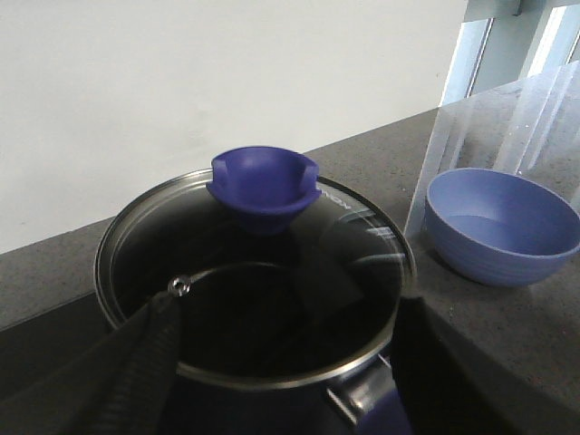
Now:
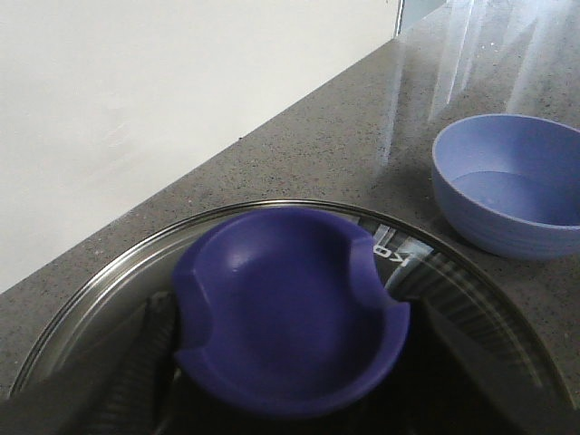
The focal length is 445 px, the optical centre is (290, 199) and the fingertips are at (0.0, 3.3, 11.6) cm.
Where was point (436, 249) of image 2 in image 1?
[377, 214]
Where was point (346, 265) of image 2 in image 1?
[301, 179]
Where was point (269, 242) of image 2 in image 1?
[265, 160]
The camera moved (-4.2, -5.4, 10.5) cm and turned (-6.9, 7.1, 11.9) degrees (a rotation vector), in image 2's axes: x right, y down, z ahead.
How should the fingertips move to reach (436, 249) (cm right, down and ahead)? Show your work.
Match in image 1: (377, 214)
Lens distortion: small
Corrected for the turn = (377, 214) rotated by (6.9, -7.1, -11.9) degrees = (317, 148)
Parallax in x = 317 - 436 = -119 px
Pixels from centre = 317 - 290 = 27 px
Depth = (focal length · move right - pixels from centre · move ahead) / parallax = (445 · (-4.2) - 27 · 10.5) / (-119) = (-1869 - 283.5) / (-119) = -2152.5 / (-119) = 18.1 cm
Right of the camera = (x - centre x) · depth / focal length = (436 - 290) · 18.1 / 445 = 5.9 cm
Down from the camera = (y - centre y) · depth / focal length = (249 - 199) · 18.1 / 445 = 2.0 cm
From the fingertips = (right, down, depth) - fingertips = (5.9, 2.0, 18.1) - (0.0, 3.3, 11.6) = (5.9, -1.3, 6.5) cm
Would closing now pinch that exact spot? no
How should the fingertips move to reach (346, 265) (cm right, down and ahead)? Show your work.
Match in image 1: (301, 179)
Lens distortion: small
Corrected for the turn = (301, 179) rotated by (6.9, -7.1, -11.9) degrees = (236, 129)
Parallax in y = 129 - 265 = -136 px
Pixels from centre = 129 - 199 = -70 px
Depth = (focal length · move down - pixels from centre · move ahead) / parallax = (445 · (-5.4) - (-70) · 10.5) / (-136) = (-2403 - (-735)) / (-136) = -1668 / (-136) = 12.3 cm
Right of the camera = (x - centre x) · depth / focal length = (346 - 290) · 12.3 / 445 = 1.5 cm
Down from the camera = (y - centre y) · depth / focal length = (265 - 199) · 12.3 / 445 = 1.8 cm
From the fingertips = (right, down, depth) - fingertips = (1.5, 1.8, 12.3) - (0.0, 3.3, 11.6) = (1.5, -1.5, 0.7) cm
Would closing now pinch that exact spot? maybe
